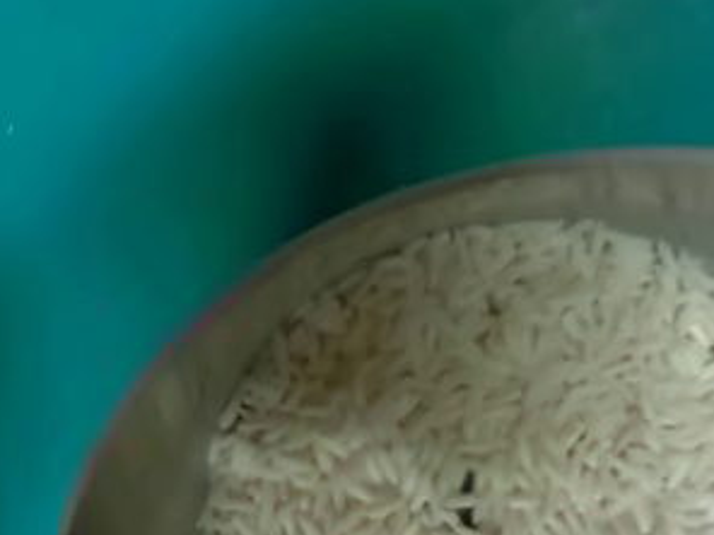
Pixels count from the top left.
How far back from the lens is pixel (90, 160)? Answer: 12.0 cm from the camera.
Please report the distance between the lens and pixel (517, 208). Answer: Looks like 11.2 cm.
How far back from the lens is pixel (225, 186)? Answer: 12.0 cm, roughly.
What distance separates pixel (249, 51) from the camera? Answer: Approximately 11.6 cm.
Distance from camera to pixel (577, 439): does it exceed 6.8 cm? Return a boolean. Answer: true
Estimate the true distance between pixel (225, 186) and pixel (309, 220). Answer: 1.4 cm
